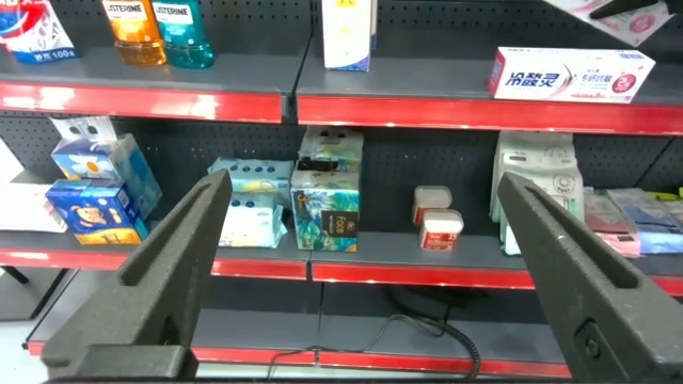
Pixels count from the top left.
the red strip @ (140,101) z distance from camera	0.499 meters
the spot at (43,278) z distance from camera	1.188 meters
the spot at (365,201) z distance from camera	0.913 meters
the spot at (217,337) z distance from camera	0.982 meters
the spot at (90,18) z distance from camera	0.703 meters
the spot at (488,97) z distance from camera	0.491 meters
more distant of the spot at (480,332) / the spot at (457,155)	the spot at (480,332)
